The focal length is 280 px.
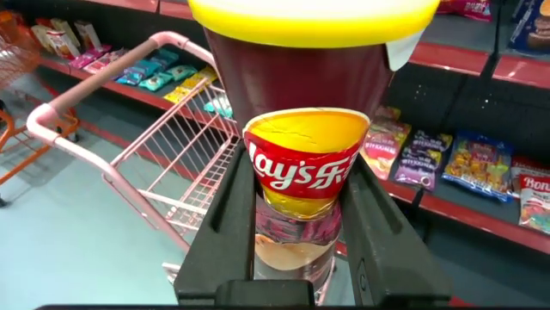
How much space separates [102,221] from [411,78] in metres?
1.493

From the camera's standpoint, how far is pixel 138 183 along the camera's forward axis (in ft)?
4.946

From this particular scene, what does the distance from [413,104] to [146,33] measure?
1.278 meters

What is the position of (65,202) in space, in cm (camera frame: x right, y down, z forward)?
(-111.7, 22.5, 148.7)

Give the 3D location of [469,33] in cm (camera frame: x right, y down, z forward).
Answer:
(39.6, -26.0, 57.4)

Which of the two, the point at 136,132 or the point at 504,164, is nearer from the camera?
the point at 504,164

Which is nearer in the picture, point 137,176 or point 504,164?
point 504,164

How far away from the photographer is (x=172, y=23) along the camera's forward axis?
4.200 feet

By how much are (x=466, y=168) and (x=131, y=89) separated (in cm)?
131.8

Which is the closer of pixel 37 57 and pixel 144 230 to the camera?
pixel 144 230

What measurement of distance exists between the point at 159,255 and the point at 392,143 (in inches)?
41.99

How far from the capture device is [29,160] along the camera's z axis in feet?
5.326

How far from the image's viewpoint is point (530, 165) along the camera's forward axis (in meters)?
0.836

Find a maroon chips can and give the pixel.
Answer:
(300, 168)

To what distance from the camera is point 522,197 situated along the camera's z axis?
750 mm

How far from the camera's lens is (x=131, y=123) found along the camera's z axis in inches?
70.35

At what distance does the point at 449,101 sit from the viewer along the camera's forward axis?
884 millimetres

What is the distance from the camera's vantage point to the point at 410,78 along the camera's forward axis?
0.896 m
